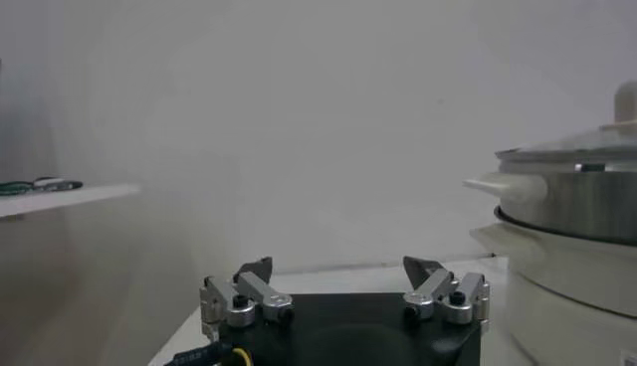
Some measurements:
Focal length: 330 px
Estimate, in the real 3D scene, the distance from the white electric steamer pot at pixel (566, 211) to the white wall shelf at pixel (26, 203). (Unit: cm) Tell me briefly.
Roughly 54.9 cm.

